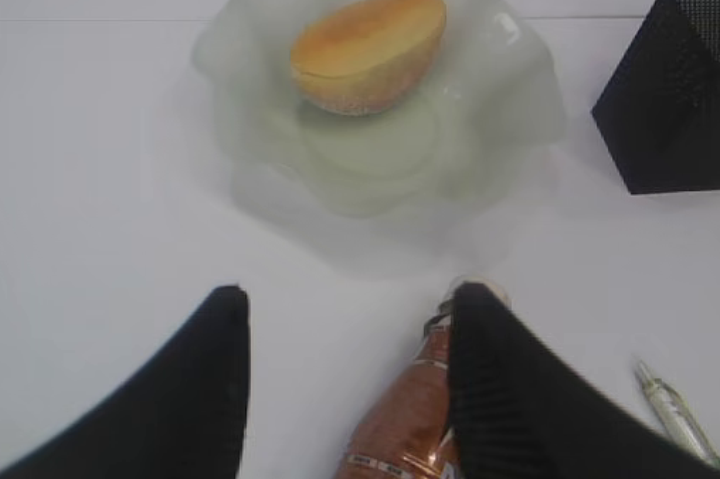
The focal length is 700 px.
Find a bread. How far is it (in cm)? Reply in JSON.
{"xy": [359, 60], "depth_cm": 40.4}
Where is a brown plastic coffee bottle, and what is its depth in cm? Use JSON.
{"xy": [400, 461], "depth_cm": 26.7}
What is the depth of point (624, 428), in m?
0.076
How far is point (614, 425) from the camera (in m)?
0.077
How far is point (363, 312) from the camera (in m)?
0.367
